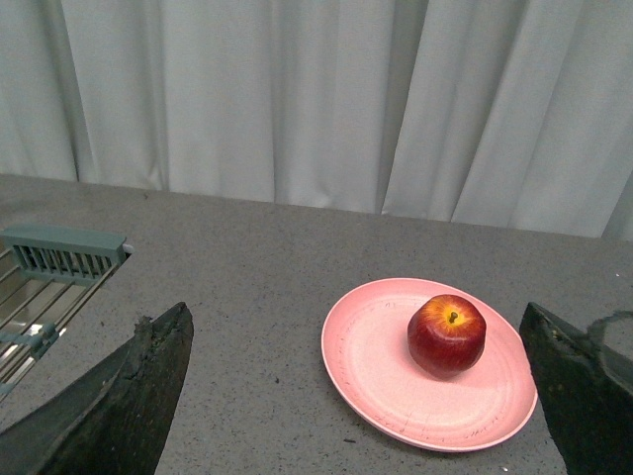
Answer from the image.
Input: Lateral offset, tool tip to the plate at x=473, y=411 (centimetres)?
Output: right by 14.7 centimeters
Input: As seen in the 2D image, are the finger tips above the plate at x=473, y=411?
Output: yes
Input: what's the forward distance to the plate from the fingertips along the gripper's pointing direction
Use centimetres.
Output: 17.5 centimeters
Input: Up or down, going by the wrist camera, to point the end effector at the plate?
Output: down
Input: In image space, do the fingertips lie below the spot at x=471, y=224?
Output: yes
